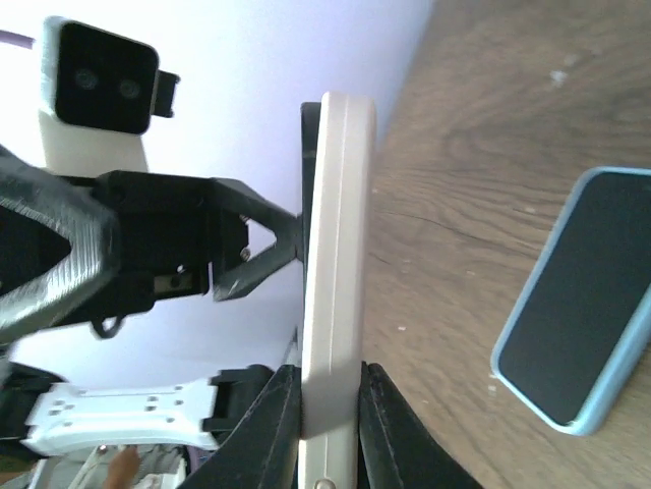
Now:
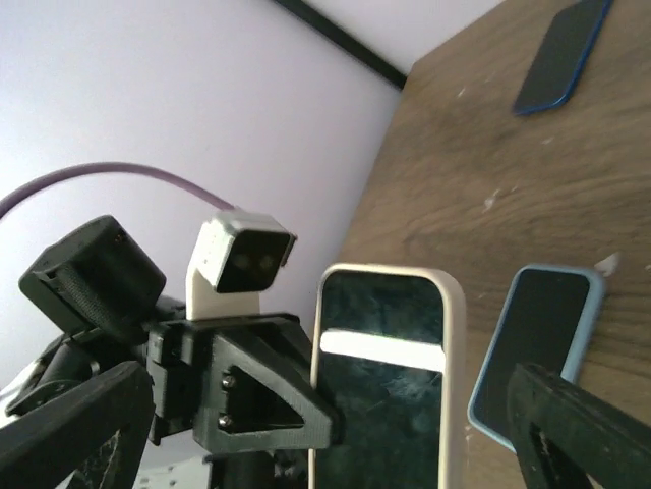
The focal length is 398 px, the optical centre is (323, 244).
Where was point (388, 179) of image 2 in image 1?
[433, 60]
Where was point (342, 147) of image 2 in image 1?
[381, 23]
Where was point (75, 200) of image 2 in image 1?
hidden
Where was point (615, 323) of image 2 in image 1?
out of view
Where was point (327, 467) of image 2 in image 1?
moved
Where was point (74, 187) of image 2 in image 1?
hidden
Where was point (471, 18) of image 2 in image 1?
out of view
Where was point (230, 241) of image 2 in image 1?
moved
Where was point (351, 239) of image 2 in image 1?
[388, 139]
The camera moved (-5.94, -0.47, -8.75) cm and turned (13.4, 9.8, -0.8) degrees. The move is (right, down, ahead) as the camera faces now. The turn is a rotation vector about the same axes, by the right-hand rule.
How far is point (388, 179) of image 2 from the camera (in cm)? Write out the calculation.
In image 1: (433, 60)
Lens distortion: small
Corrected for the turn = (433, 60) rotated by (-13.4, -9.8, 0.8) degrees = (359, 168)
Disparity in x = 359 − 388 = -29 px
Pixels from centre = 359 − 323 = 36 px
Depth = (focal length × move right − pixels from centre × move ahead) ÷ disparity = (398 × (-5.94) − 36 × (-8.75)) ÷ (-29) = (-2364.12 − (-315)) ÷ (-29) = -2049.12 ÷ (-29) = 70.7 cm
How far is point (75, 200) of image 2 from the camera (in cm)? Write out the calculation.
In image 1: hidden, so can't triangulate
Depth by eye ≈ 65.1 cm
